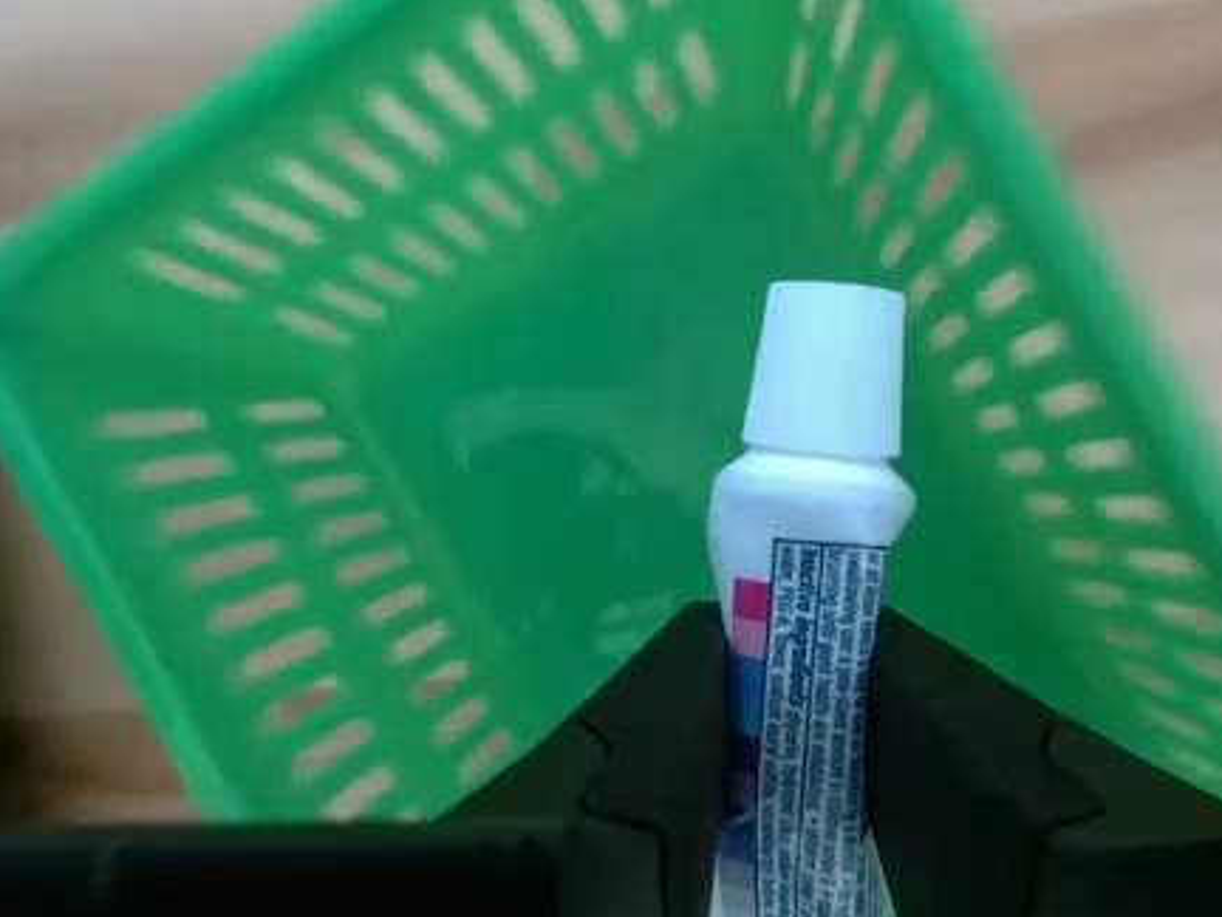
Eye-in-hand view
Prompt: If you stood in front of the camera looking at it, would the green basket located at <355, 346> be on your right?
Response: yes

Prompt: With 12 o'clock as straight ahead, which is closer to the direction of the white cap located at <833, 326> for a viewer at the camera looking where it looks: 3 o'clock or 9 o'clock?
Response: 3 o'clock

